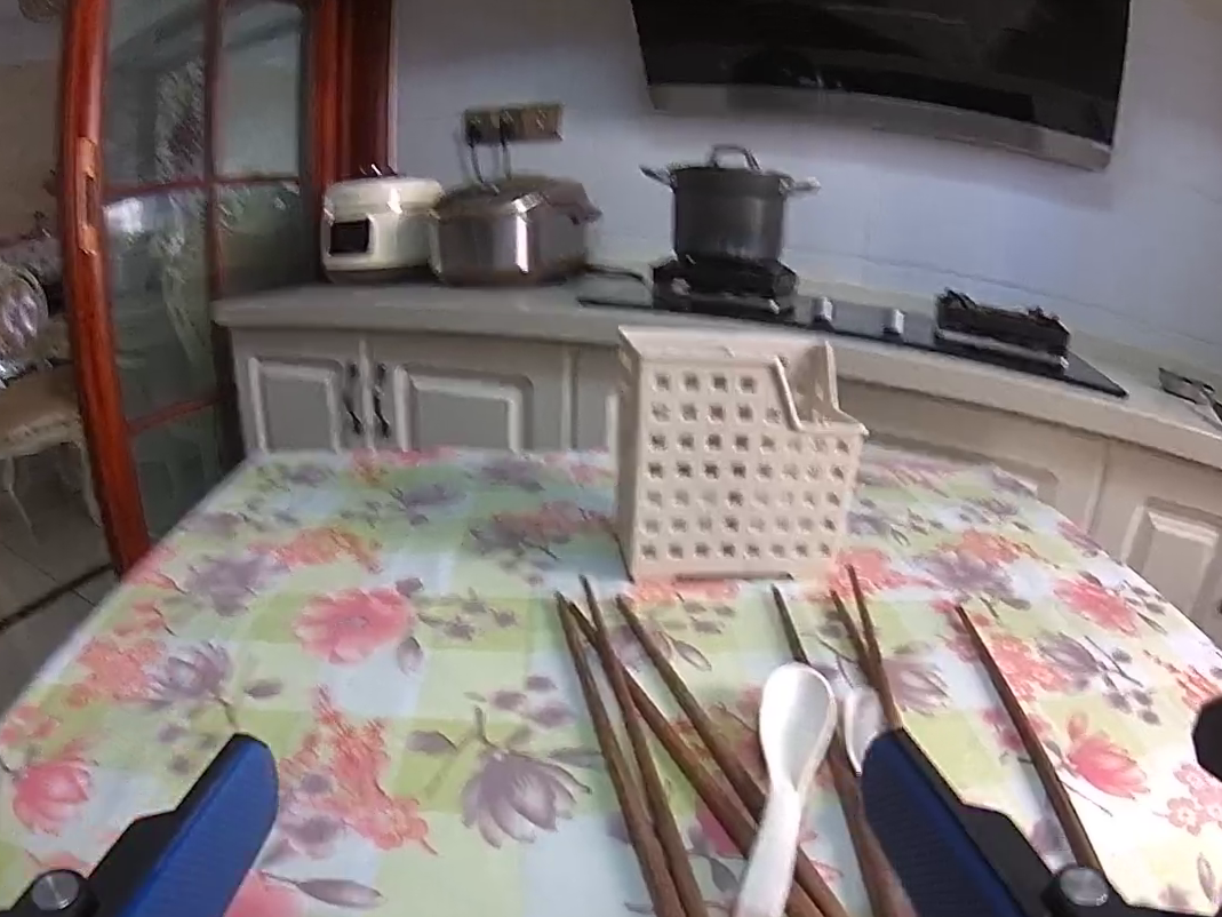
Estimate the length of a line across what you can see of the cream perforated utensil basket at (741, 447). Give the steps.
Physical size ≈ 16.4 cm
Opposite edges: (739, 576), (743, 333)
Size in the image = sqrt((743 - 739)^2 + (576 - 333)^2) = 243 px
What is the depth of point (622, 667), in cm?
36.5
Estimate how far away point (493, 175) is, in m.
1.505
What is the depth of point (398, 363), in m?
1.118
